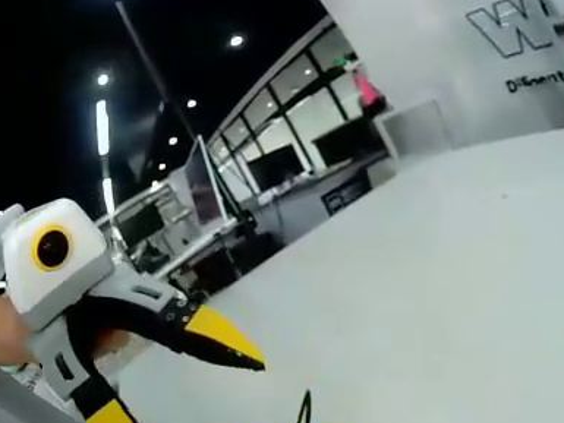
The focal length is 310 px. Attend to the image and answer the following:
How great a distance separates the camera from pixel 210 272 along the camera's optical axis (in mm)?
2925

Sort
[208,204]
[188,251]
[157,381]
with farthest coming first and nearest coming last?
[208,204], [188,251], [157,381]

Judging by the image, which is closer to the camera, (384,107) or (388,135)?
(388,135)

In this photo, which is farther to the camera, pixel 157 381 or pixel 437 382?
pixel 157 381

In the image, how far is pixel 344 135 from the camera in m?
3.135

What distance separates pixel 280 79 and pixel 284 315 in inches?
153.50

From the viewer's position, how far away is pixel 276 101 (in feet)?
13.057

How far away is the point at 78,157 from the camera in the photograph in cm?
316.9

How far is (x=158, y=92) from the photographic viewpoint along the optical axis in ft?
2.021

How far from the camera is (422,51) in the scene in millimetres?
1999

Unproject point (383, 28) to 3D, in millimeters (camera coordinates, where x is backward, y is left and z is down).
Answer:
(-2111, -759, -1533)

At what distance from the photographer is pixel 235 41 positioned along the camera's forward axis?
3.218m

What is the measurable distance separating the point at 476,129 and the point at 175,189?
13.643 ft

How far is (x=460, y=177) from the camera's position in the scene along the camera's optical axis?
0.607 meters

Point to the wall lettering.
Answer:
(532,16)

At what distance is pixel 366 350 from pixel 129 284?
191 millimetres

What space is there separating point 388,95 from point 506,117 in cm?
93.8

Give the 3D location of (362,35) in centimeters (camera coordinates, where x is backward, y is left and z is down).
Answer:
(-225.1, -62.5, -151.5)
